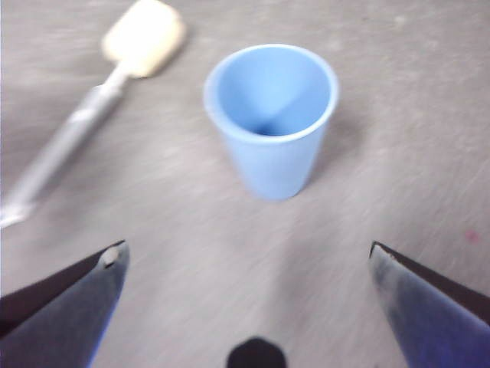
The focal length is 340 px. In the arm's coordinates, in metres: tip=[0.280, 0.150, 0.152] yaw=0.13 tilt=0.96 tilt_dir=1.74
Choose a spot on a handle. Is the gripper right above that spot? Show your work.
Handle: pixel (102, 97)
Spot straight below the gripper: (258, 326)
Gap right in the image ≈ -0.158 m
Gap up in the image ≈ 0.217 m
Image right, in the arm's axes = (cos(yaw), sin(yaw)) = (cos(0.13), sin(0.13)) = (0.992, 0.130)
Image up, in the arm's axes = (-sin(yaw), cos(yaw)) = (-0.130, 0.992)
Move = gap right × image right + gap up × image up = -0.158 × (0.992, 0.130) + 0.217 × (-0.130, 0.992) = (-0.185, 0.195) m
Target = tip + move = (0.280, 0.150) + (-0.185, 0.195) = (0.095, 0.345) m
Distance to move = √((-0.185)² + 0.195²) = 0.269 m
Lined up (within 0.02 m)? 0.269 ≥ 0.02, so no
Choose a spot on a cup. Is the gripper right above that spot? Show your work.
Cup: pixel (271, 95)
Spot straight below the gripper: (258, 326)
Gap right in the image ≈ 0.012 m
Gap up in the image ≈ 0.147 m
Image right, in the arm's axes = (cos(yaw), sin(yaw)) = (cos(0.13), sin(0.13)) = (0.992, 0.130)
Image up, in the arm's axes = (-sin(yaw), cos(yaw)) = (-0.130, 0.992)
Move = gap right × image right + gap up × image up = 0.012 × (0.992, 0.130) + 0.147 × (-0.130, 0.992) = (-0.007, 0.147) m
Target = tip + move = (0.280, 0.150) + (-0.007, 0.147) = (0.273, 0.297) m
Distance to move = √((-0.007)² + 0.147²) = 0.147 m
Lined up (within 0.02 m)? 0.147 ≥ 0.02, so no
